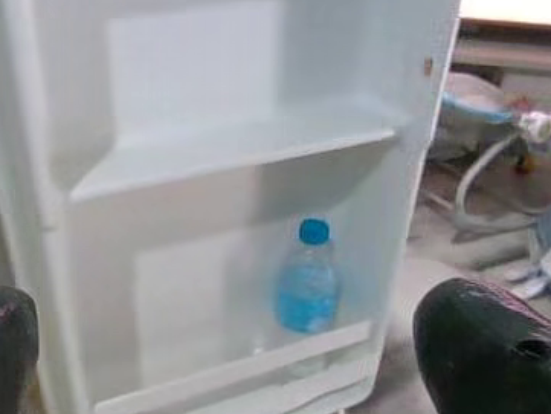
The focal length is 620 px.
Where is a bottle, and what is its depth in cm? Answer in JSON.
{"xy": [310, 286], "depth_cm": 66.6}
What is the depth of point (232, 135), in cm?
54.3
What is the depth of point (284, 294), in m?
0.674
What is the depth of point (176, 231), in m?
0.606
